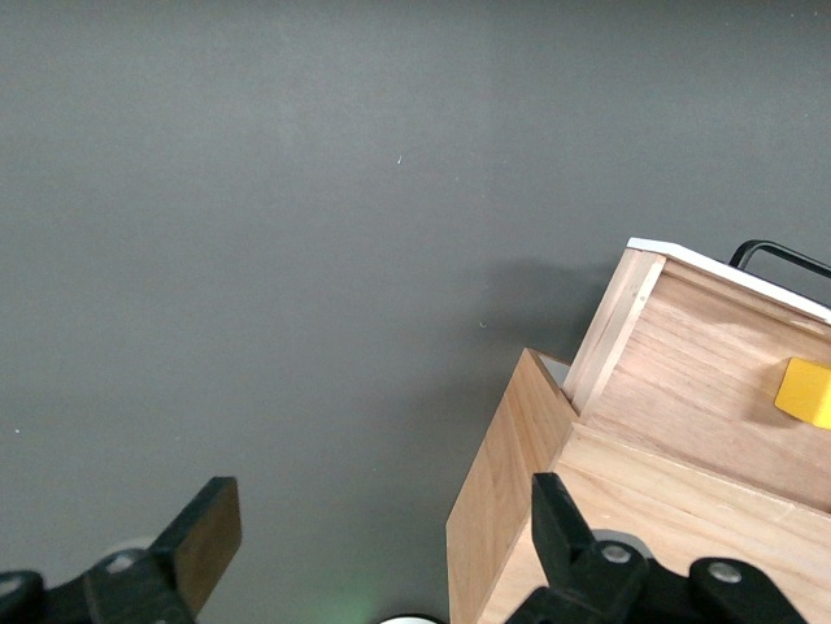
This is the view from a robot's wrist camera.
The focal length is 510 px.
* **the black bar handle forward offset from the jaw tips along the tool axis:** 25.1 cm.
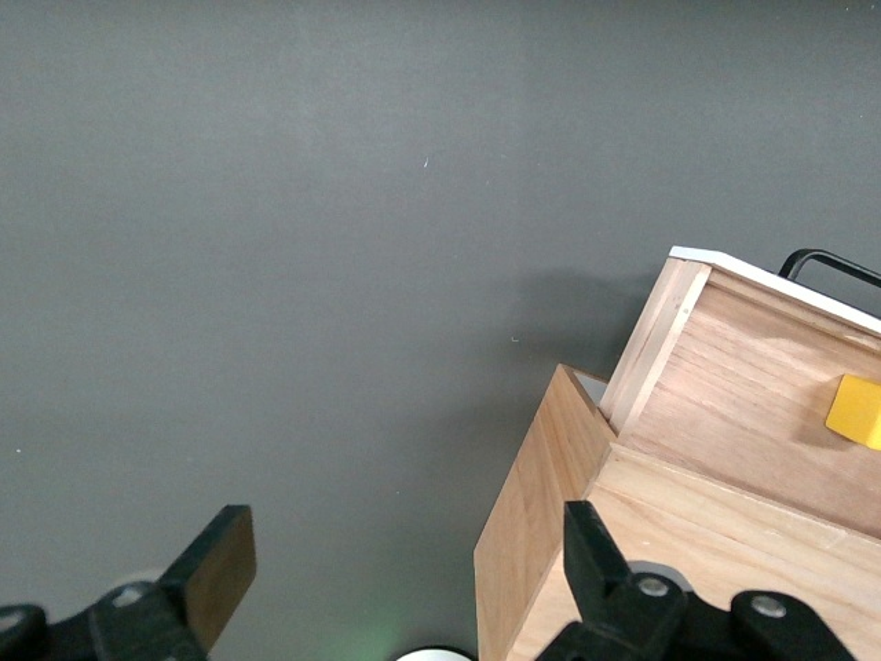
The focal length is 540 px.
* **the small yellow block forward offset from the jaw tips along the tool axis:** 25.8 cm.
